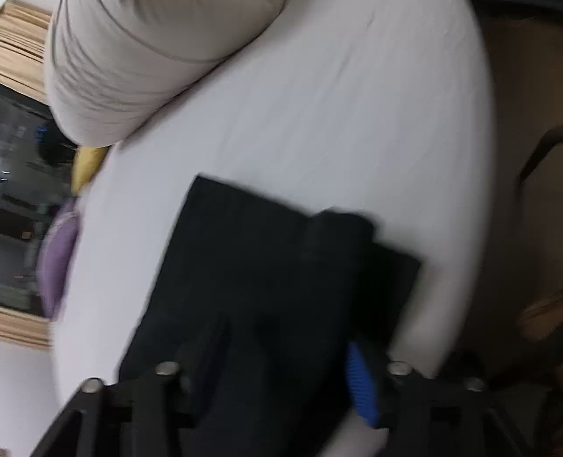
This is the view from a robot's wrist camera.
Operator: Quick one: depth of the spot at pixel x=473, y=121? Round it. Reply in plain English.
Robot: The distance between the lens and the spot at pixel x=473, y=121 is 5 inches.
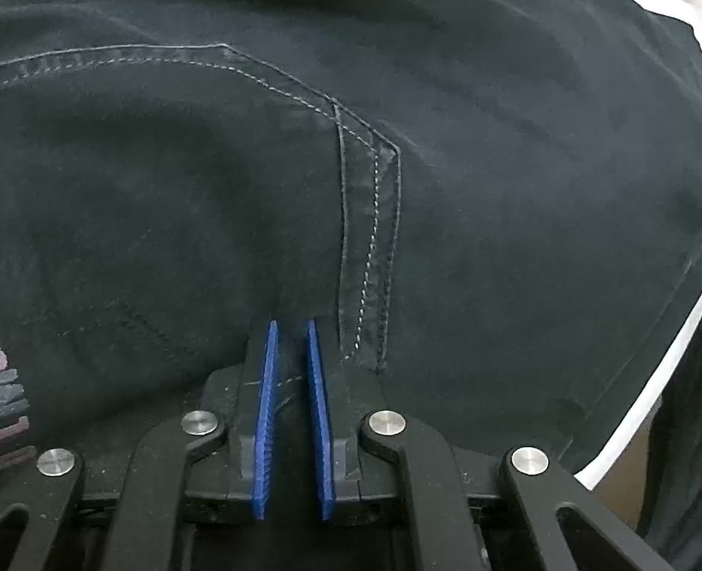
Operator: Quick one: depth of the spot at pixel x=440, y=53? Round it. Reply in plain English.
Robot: The distance between the lens and the spot at pixel x=440, y=53 is 7 inches.
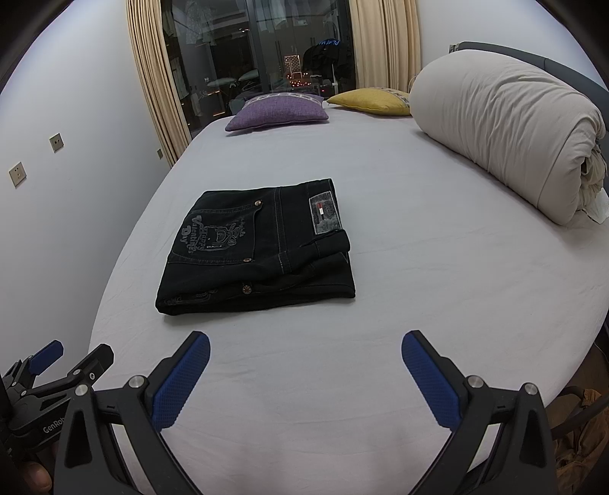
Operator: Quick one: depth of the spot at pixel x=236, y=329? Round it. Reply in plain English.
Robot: The distance between the lens and the spot at pixel x=236, y=329 is 10 inches.
